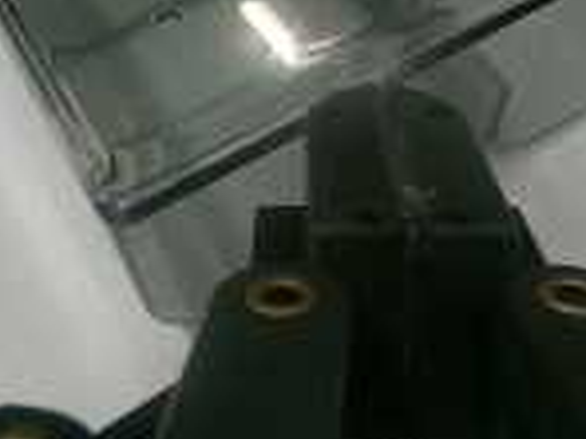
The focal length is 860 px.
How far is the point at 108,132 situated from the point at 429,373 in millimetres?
91

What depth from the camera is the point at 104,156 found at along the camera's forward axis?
0.099m

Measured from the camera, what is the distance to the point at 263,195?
9.3 centimetres

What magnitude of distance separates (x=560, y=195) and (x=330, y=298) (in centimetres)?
8.7

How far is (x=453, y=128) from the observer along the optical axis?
8.8 centimetres

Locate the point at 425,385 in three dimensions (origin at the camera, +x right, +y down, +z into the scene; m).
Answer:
(0.012, 0.015, 0.079)

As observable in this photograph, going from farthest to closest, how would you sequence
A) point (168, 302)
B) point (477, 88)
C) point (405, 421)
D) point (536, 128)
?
point (536, 128)
point (477, 88)
point (168, 302)
point (405, 421)

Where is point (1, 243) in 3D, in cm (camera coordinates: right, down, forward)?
(-4.9, 0.4, 14.6)

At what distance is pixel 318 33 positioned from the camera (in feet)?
0.533

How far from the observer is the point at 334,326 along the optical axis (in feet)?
0.225

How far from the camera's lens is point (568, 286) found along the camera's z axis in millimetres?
74

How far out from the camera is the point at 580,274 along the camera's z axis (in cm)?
7.4

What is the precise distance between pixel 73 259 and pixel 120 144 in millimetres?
22

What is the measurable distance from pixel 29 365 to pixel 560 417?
0.310 ft

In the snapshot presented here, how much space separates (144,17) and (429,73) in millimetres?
78

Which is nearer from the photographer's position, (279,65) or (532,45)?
(532,45)

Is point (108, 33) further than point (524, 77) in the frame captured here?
Yes

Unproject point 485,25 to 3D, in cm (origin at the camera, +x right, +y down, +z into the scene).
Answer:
(2.5, -2.5, 11.0)

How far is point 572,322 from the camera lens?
0.069m

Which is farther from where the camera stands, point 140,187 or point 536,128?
point 536,128

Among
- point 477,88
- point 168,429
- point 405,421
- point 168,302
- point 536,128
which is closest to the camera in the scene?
point 168,429

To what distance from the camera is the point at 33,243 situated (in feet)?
0.478

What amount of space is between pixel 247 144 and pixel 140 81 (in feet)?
0.235
